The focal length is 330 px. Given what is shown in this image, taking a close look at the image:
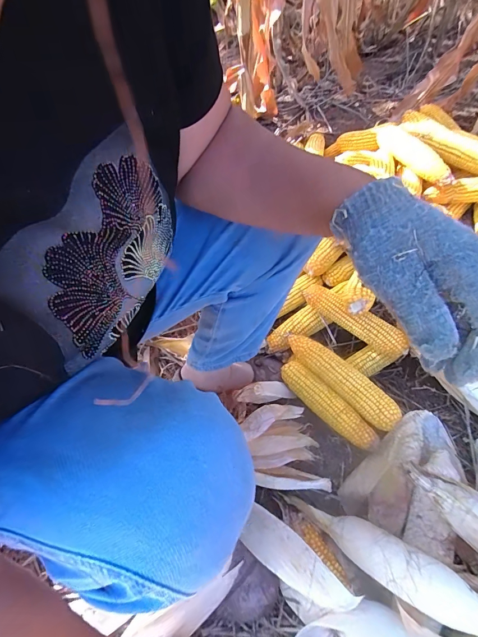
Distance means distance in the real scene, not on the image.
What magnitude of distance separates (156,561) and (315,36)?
1559 mm

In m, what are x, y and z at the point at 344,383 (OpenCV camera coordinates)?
(0.193, 0.119, 0.605)

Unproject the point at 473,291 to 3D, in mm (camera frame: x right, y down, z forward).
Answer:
(148, -17, 209)

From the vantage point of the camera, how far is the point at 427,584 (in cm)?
39.6

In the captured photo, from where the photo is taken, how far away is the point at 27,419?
19.7 cm

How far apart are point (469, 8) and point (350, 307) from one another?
163.8 centimetres

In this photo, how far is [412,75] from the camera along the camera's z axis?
1221 mm

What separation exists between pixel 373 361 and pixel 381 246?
479 millimetres

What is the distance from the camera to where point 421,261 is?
0.214m

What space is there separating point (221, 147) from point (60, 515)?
0.313m

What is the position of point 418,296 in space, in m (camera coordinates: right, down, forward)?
(0.115, -0.014, 0.211)

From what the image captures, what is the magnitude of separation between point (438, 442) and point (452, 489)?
0.463 ft

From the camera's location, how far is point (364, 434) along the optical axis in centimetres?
56.9

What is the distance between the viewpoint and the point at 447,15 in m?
1.268

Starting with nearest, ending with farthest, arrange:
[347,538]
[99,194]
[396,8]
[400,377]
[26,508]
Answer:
[26,508]
[99,194]
[347,538]
[400,377]
[396,8]

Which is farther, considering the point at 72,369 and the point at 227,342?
the point at 227,342

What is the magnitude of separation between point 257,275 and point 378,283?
0.193 meters

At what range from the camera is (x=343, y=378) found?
0.608m

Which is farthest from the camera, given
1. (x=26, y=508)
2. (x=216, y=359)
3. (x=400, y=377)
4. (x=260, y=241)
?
(x=400, y=377)

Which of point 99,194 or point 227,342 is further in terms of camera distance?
point 227,342

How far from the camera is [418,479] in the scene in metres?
0.442

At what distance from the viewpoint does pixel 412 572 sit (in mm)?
408

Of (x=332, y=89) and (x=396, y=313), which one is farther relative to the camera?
(x=332, y=89)
